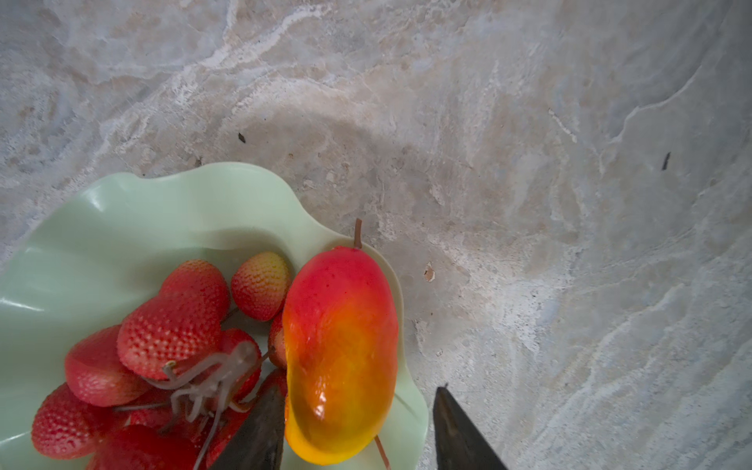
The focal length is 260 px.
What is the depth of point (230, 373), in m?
0.124
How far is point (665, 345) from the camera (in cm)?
18.5
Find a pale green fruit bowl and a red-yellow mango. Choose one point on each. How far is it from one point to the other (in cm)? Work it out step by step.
Pale green fruit bowl: at (122, 219), depth ≈ 13.5 cm
Red-yellow mango: at (342, 346), depth ≈ 10.2 cm
Difference in the image plane ≈ 12.5 cm
Depth difference = 13.5 - 10.2 = 3.3 cm
Distance = sqrt(difference in the image plane^2 + depth difference^2) = sqrt(12.5^2 + 3.3^2) = 12.9 cm
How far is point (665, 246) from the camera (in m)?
0.181
